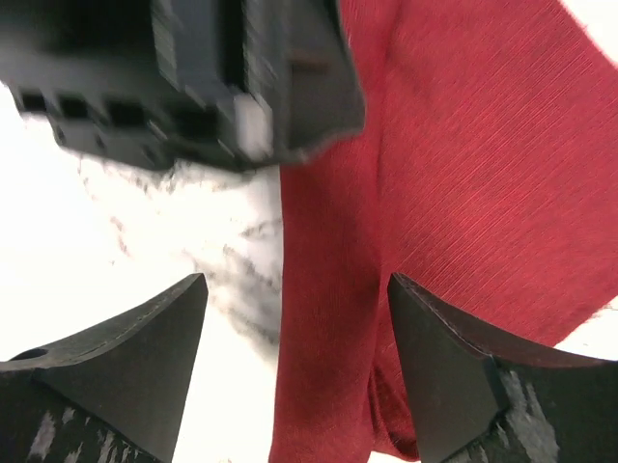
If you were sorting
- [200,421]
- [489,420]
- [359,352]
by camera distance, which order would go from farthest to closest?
[200,421], [359,352], [489,420]

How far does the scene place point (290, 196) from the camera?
0.17m

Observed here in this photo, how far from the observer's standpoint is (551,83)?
0.545ft

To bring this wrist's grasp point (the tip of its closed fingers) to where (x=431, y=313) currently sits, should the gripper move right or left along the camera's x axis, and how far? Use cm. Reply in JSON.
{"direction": "right", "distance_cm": 3.8}

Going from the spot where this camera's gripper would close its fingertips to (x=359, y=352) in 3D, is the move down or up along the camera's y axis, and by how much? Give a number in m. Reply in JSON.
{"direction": "down", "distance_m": 0.035}

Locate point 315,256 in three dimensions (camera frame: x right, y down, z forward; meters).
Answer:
(0.002, 0.010, 0.168)

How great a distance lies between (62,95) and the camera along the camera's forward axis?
80 millimetres

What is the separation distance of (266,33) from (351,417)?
0.17 metres

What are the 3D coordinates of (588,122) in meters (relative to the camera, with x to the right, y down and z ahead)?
(0.125, -0.050, 0.169)

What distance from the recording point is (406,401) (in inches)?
7.61

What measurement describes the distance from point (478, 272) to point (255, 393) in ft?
0.42

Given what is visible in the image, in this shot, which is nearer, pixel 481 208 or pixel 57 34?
pixel 57 34

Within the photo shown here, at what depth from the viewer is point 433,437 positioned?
0.321ft

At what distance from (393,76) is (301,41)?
0.08m

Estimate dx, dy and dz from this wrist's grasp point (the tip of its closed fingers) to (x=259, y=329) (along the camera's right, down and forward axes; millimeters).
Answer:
(-20, 29, 42)

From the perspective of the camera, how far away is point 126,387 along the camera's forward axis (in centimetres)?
8.5

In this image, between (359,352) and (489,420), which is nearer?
(489,420)

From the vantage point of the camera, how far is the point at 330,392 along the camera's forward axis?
0.570 feet

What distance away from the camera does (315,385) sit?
0.17 metres

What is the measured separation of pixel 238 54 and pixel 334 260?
4.34 inches

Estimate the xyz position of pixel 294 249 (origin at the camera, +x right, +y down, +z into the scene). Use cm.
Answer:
(-0.8, 0.7, 17.0)

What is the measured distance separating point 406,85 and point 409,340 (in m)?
0.11

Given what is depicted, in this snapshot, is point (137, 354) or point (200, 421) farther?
point (200, 421)

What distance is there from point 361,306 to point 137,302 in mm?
112

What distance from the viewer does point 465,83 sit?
0.17 m

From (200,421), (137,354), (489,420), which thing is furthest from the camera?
(200,421)

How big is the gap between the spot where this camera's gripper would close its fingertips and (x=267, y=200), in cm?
4.9
